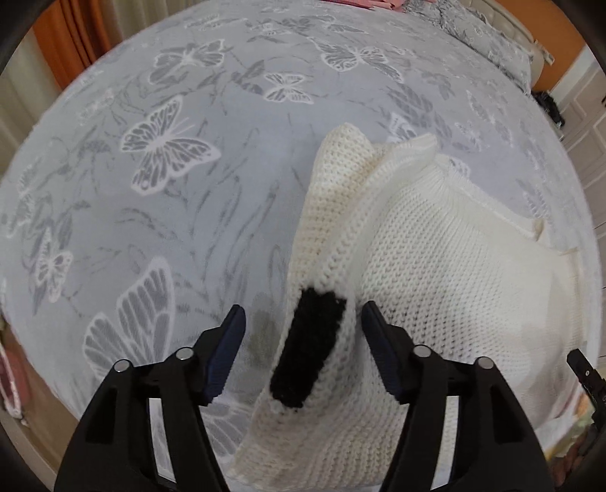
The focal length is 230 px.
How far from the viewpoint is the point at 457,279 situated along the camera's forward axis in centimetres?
13.6

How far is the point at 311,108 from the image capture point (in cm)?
20.3

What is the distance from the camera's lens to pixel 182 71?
0.208 meters

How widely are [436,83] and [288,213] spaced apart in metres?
0.385

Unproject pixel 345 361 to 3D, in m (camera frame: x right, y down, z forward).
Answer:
(0.021, 0.055, 0.101)

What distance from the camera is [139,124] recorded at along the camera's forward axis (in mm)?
174

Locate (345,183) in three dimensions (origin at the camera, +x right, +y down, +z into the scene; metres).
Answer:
(0.027, -0.040, 0.143)

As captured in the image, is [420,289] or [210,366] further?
[420,289]

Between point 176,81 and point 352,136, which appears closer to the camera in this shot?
point 352,136

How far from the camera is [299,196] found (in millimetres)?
169

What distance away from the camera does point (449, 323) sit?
0.404 feet

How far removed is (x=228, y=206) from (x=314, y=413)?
140 mm

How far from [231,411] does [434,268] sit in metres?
0.161

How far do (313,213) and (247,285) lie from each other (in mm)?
61

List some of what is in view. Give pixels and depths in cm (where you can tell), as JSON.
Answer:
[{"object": "black cuff band", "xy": [308, 348]}, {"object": "grey butterfly-print bedspread", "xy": [170, 151], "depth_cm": 16.7}, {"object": "cream knit sweater", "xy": [447, 272], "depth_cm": 13.8}]

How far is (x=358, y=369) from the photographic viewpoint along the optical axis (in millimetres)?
108

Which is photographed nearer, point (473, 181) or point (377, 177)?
point (377, 177)

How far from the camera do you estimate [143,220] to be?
0.479ft
